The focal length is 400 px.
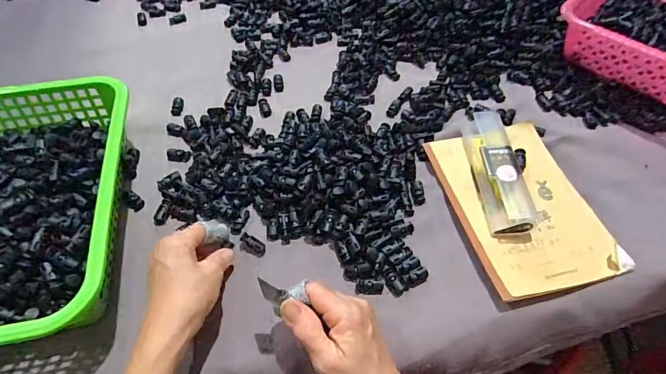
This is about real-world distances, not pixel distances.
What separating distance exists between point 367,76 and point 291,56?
0.410 feet

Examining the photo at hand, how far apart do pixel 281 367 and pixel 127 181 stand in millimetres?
282

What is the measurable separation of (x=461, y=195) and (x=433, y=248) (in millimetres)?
73

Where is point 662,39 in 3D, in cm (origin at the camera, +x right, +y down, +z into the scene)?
(42.8, -19.2, 51.6)

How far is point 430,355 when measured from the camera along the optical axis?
0.37 m

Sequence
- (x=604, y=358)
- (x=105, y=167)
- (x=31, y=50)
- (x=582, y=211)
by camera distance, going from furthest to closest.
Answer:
(x=31, y=50)
(x=604, y=358)
(x=582, y=211)
(x=105, y=167)

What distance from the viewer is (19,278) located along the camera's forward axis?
0.34m

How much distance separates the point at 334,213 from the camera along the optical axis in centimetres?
43.1

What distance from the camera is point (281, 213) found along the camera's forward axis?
43.9cm

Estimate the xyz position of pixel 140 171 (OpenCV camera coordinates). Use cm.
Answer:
(-23.2, -1.8, 48.0)

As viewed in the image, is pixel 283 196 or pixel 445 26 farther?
pixel 445 26

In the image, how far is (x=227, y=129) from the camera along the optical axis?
0.51 metres

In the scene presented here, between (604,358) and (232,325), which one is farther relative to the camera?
(604,358)

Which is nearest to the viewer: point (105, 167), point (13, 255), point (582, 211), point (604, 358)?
point (13, 255)

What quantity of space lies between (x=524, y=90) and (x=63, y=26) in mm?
734

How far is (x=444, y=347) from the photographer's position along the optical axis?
14.74 inches

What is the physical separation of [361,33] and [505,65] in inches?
8.92

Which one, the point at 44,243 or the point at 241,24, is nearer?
the point at 44,243

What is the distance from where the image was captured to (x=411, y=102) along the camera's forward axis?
0.54m

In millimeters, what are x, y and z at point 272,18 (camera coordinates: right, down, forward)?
(-102, -286, 675)

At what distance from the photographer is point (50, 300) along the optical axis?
340mm

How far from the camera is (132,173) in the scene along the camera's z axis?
477mm

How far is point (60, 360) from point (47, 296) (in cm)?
6.9
